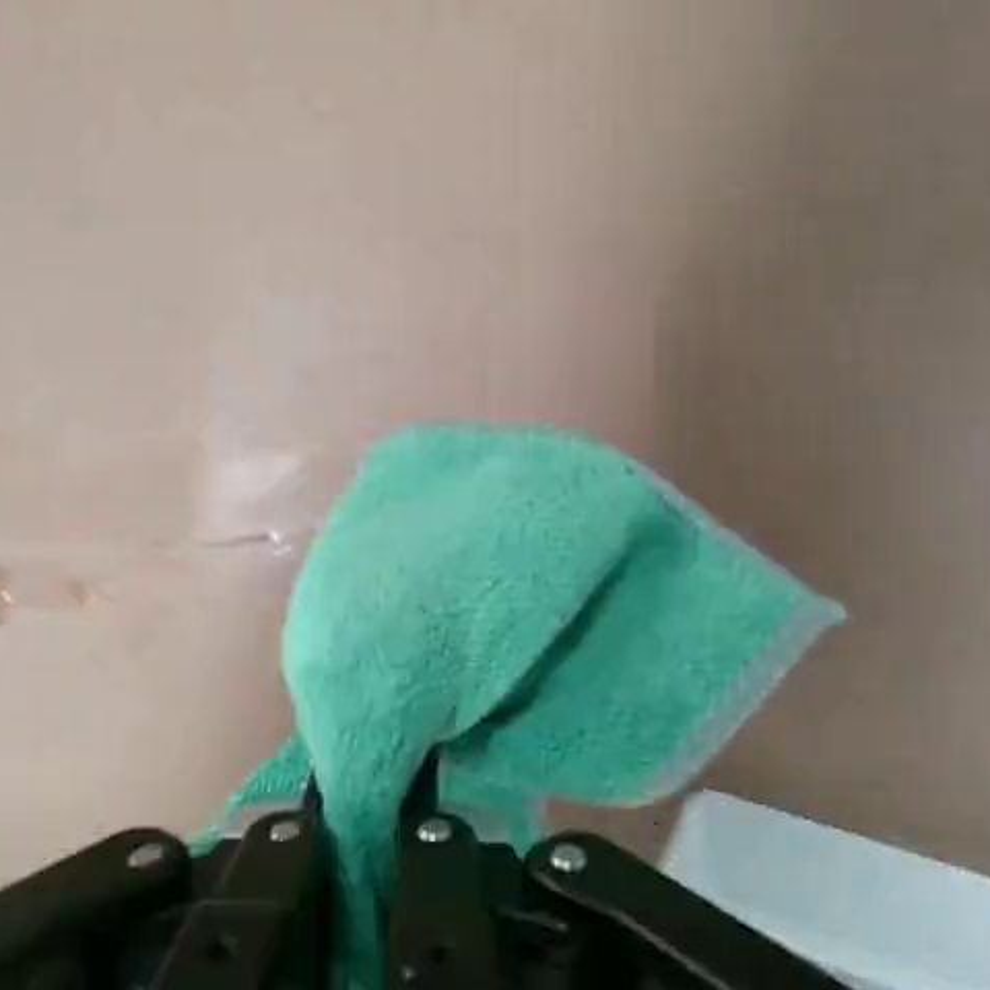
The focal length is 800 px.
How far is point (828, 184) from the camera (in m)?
0.289
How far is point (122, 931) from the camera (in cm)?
9.8
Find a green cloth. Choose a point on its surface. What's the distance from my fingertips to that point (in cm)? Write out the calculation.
Where the fingertips would meet: at (384, 766), depth ≈ 15.6 cm
Green cloth: at (512, 603), depth ≈ 15.0 cm
Forward = object depth − fingertip depth = 15.0 − 15.6 = -0.6 cm
Right of the fingertips ≈ 2.4 cm
Down from the fingertips ≈ -3.2 cm
Distance = √(forward² + right² + down²) = √((-0.6)² + 2.4² + (-3.2)²) = 4.0 cm
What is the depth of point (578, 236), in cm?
31.2
